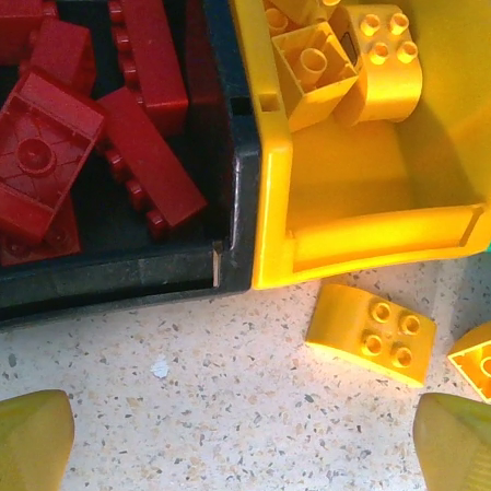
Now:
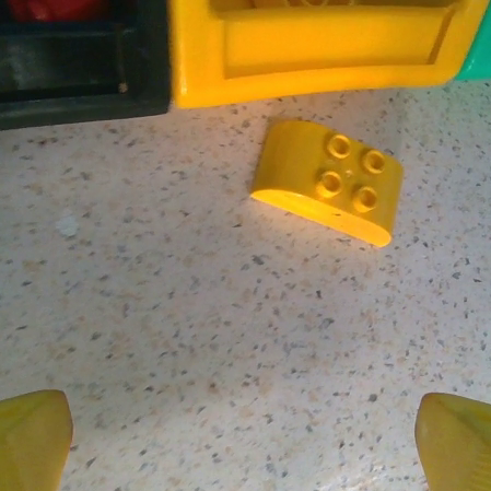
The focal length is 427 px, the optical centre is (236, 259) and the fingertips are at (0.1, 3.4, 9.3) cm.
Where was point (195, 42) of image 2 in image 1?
[273, 254]
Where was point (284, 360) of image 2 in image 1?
[328, 486]
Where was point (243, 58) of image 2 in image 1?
[308, 254]
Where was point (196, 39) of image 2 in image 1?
[274, 253]
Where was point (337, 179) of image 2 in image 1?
[378, 341]
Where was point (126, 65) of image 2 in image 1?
[220, 266]
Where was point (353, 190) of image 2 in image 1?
[392, 348]
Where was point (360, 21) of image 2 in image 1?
[404, 223]
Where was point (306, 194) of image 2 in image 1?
[352, 351]
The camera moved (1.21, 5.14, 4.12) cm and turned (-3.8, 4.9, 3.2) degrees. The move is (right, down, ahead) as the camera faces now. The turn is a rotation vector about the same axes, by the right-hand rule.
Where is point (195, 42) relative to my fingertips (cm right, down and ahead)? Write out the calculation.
In image 1: (273, 254)
Lens distortion: small
Corrected for the turn = (273, 254) rotated by (3.8, -4.9, -3.2) degrees = (235, 225)
Disparity in y = 225 − 42 = 183 px
Pixels from centre = 225 − 259 = -34 px
Depth = (focal length × move down − pixels from centre × move ahead) ÷ disparity = (427 × 5.14 − (-34) × 4.12) ÷ 183 = (2194.78 − (-140.08)) ÷ 183 = 2334.86 ÷ 183 = 12.8 cm
Right of the camera = (x − centre x) × depth ÷ focal length = (195 − 236) × 12.8 ÷ 427 = -1.2 cm
Down from the camera = (y − centre y) × depth ÷ focal length = (42 − 259) × 12.8 ÷ 427 = -6.5 cm
From the fingertips = (right, down, depth) − fingertips = (-1.2, -6.5, 12.8) − (0.1, 3.4, 9.3) = (-1.3, -9.9, 3.5) cm
Between the fingers? no
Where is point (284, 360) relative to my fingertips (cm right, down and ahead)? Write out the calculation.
In image 1: (328, 486)
Lens distortion: small
Corrected for the turn = (328, 486) rotated by (3.8, -4.9, -3.2) degrees = (299, 444)
Disparity in y = 444 − 360 = 84 px
Pixels from centre = 444 − 259 = 185 px
Depth = (focal length × move down − pixels from centre × move ahead) ÷ disparity = (427 × 5.14 − 185 × 4.12) ÷ 84 = (2194.78 − 762.2) ÷ 84 = 1432.58 ÷ 84 = 17.1 cm
Right of the camera = (x − centre x) × depth ÷ focal length = (284 − 236) × 17.1 ÷ 427 = 1.9 cm
Down from the camera = (y − centre y) × depth ÷ focal length = (360 − 259) × 17.1 ÷ 427 = 4.0 cm
From the fingertips = (right, down, depth) − fingertips = (1.9, 4.0, 17.1) − (0.1, 3.4, 9.3) = (1.8, 0.6, 7.8) cm
Between the fingers? no
